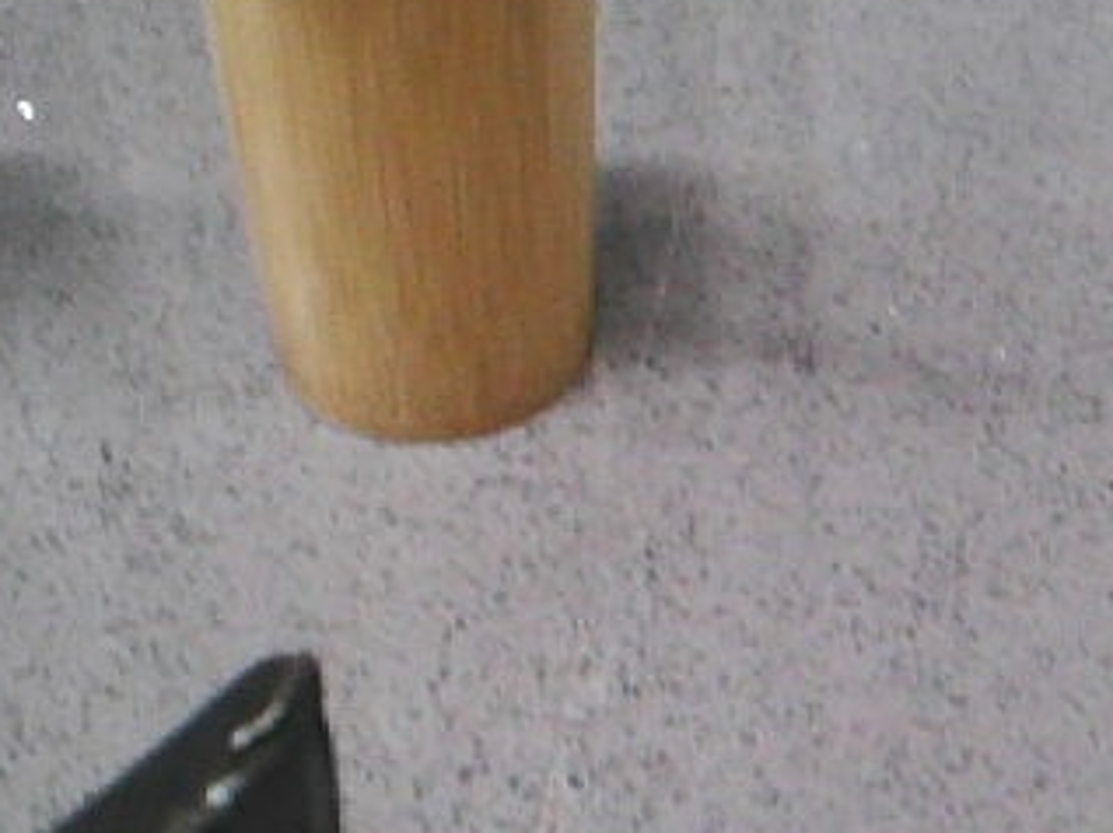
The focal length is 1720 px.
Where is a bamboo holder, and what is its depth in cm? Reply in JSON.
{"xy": [411, 96], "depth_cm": 34.2}
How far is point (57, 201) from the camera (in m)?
0.470
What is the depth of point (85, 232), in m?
0.461
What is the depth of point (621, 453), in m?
0.416
